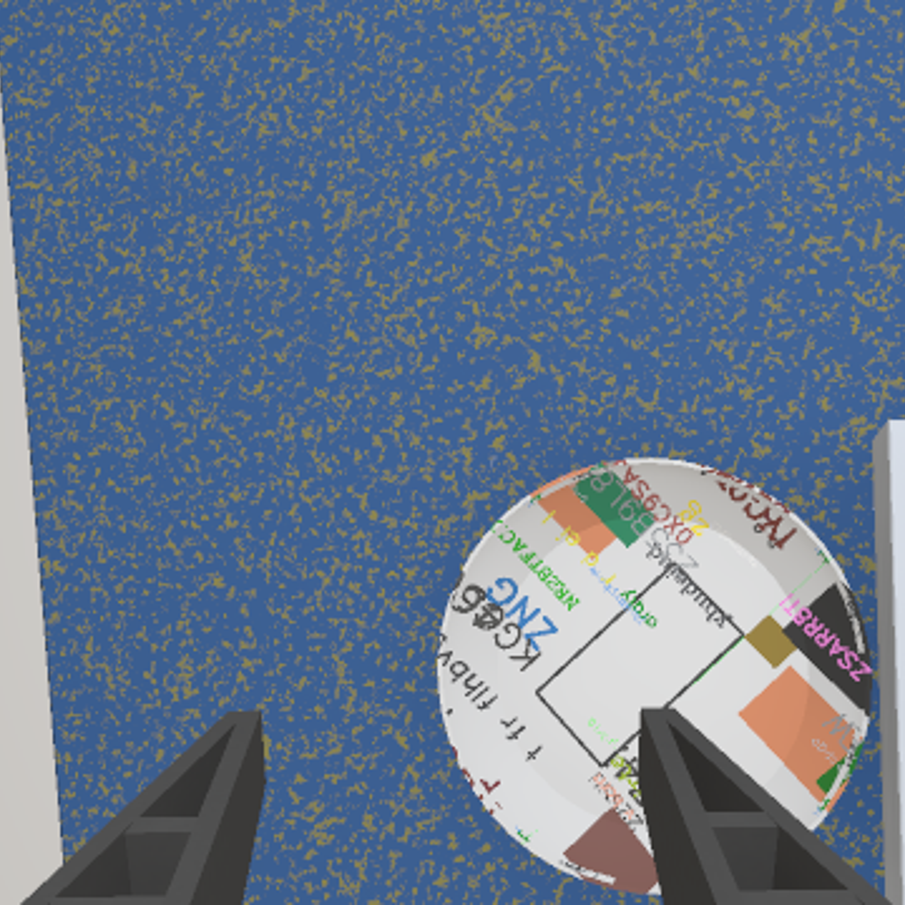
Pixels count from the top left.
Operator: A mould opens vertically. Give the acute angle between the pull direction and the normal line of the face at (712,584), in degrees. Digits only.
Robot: 0
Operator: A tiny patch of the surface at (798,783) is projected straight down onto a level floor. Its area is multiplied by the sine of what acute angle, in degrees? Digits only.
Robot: 52
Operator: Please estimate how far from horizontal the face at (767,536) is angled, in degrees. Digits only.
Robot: 39
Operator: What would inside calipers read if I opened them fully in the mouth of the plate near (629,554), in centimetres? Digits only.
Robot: 13
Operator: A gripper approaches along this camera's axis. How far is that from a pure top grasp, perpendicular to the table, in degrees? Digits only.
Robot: 16
